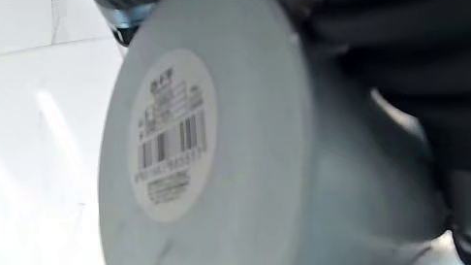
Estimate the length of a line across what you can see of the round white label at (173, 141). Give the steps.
Real size ≈ 4.4 cm
Edges: (171, 221), (176, 51)
Size in pixels = √((176 - 171)² + (221 - 51)²) = 170 px
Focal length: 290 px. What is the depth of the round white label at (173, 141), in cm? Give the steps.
Distance = focal length × real size / size in pixels = 290 × 4.4 / 170 = 7.5 cm
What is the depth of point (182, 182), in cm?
7.3
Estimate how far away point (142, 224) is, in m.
0.08
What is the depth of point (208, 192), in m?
0.07
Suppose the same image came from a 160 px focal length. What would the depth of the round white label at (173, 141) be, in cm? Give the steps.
Distance = focal length × real size / size in pixels = 160 × 4.4 / 170 = 4.1 cm
